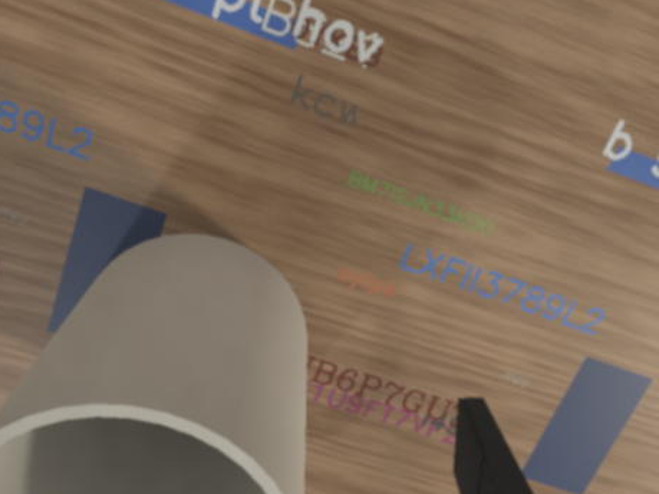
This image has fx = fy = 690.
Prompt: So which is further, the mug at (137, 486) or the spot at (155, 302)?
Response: mug at (137, 486)

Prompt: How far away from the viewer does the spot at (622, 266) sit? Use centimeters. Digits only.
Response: 25

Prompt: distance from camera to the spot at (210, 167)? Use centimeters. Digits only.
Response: 23

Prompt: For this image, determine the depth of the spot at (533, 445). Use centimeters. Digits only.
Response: 27

